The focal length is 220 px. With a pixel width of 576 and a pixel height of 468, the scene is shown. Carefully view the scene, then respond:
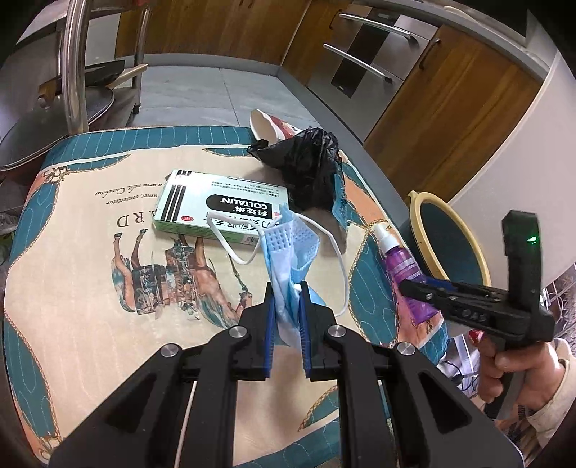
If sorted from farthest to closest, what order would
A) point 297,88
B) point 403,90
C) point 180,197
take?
point 297,88, point 403,90, point 180,197

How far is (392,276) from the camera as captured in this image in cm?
22.0

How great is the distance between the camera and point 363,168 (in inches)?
31.29

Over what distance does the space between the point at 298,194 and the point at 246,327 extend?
17.8 cm

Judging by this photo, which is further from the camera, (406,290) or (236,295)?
(406,290)

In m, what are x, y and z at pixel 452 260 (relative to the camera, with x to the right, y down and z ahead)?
(0.384, 0.055, 0.400)

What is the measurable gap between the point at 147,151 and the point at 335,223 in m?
0.250

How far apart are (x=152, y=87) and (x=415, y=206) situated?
3.923 feet

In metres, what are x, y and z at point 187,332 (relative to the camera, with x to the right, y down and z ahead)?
(-0.072, 0.069, 0.139)

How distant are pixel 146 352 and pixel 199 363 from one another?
0.094 meters

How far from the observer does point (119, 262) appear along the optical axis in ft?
0.479

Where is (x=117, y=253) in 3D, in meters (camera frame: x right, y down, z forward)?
(-0.144, 0.014, 0.149)

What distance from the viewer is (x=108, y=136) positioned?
0.205m

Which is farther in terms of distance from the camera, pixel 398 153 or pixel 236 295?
pixel 398 153

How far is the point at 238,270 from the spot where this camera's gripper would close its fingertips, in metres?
0.069

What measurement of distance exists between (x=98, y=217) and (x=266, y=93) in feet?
3.975

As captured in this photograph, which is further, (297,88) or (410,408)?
(297,88)

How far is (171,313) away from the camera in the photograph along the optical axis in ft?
0.470

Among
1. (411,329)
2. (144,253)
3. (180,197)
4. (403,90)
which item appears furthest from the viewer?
(403,90)

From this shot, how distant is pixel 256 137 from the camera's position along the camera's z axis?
0.904 ft

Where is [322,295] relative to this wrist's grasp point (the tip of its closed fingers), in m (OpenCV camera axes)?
(0.034, 0.020, 0.069)

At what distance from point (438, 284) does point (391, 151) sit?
2.012ft

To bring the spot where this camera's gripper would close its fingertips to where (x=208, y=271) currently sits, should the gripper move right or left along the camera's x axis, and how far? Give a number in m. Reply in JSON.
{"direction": "left", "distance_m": 0.064}

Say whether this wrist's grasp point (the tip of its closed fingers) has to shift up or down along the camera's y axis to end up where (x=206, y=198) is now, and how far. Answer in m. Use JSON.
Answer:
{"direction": "up", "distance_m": 0.070}

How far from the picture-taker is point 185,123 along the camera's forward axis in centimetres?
65.9

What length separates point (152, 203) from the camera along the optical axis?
18.8 centimetres

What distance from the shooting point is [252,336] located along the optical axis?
0.076 metres
